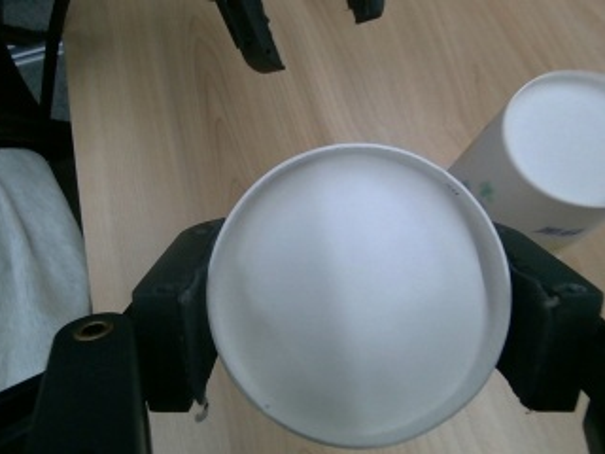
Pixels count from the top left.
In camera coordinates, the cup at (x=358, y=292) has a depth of 7.8 centimeters.
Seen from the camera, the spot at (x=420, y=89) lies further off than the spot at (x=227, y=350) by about 26.9 centimeters.
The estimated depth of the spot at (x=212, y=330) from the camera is 7.6 centimeters.
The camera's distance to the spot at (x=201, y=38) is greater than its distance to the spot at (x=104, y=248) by 5.5 centimeters.
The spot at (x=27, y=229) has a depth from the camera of 32.1 centimeters.
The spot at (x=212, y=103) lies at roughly 35.6 centimeters from the camera.
